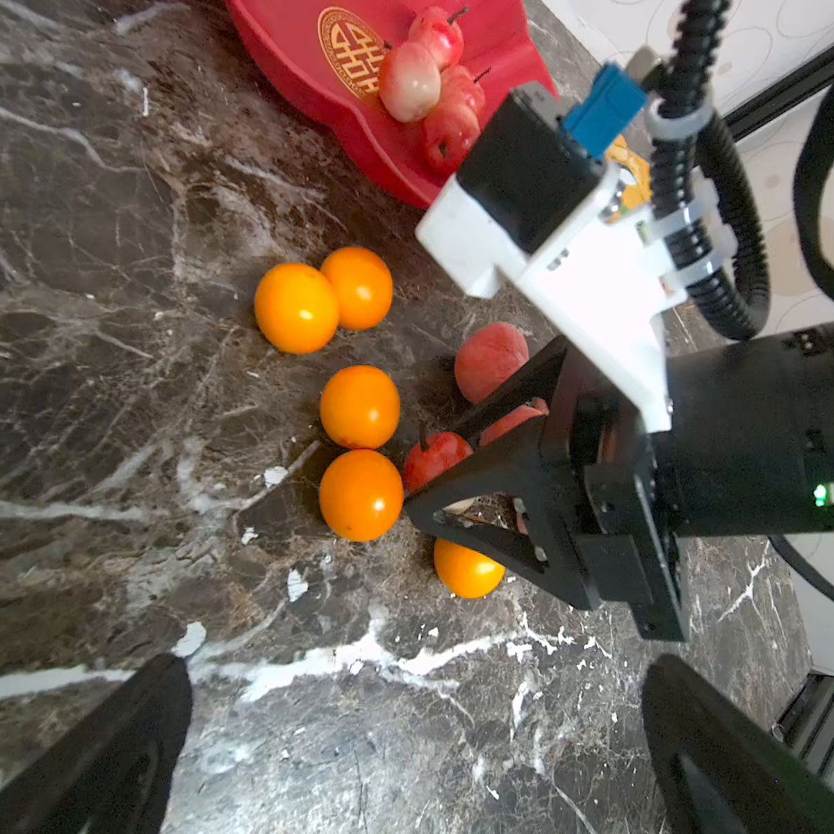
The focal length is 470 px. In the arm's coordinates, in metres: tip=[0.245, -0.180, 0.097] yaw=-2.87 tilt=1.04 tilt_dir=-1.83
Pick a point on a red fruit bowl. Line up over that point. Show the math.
Red fruit bowl: pixel (316, 47)
Where the gripper would land: (243, 653)
Gap right in the image ≈ -0.001 m
Gap up in the image ≈ 0.275 m
Image right, in the arm's axes = (cos(yaw), sin(yaw)) = (cos(-2.87), sin(-2.87)) = (-0.963, -0.268)
Image up, in the arm's axes = (-sin(yaw), cos(yaw)) = (0.268, -0.963)
Move = gap right × image right + gap up × image up = -0.001 × (-0.963, -0.268) + 0.275 × (0.268, -0.963) = (0.075, -0.265) m
Target = tip + move = (0.245, -0.180) + (0.075, -0.265) = (0.320, -0.445) m
Distance to move = √(0.075² + (-0.265)²) = 0.275 m
Lined up before moving (within 0.02 m)? 0.275 ≥ 0.02, so no
